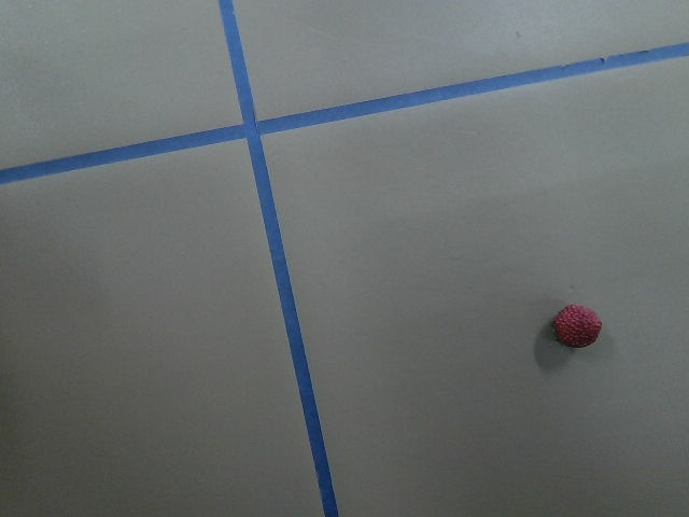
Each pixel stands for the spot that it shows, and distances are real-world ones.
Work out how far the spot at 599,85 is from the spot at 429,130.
0.133 metres
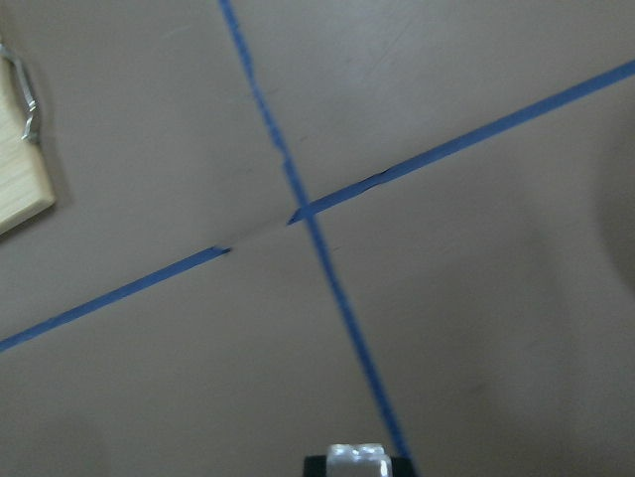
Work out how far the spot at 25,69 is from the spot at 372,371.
0.442 metres
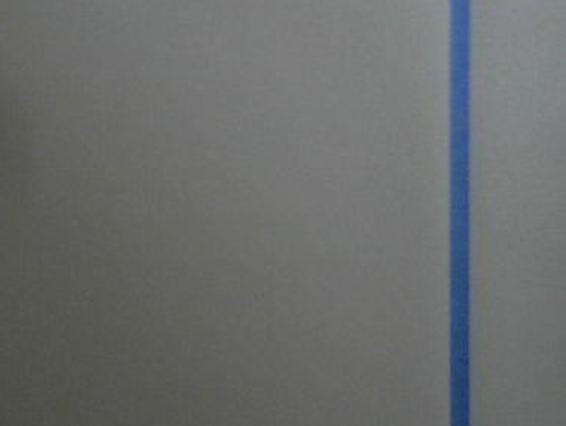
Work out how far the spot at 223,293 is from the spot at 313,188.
0.068 metres
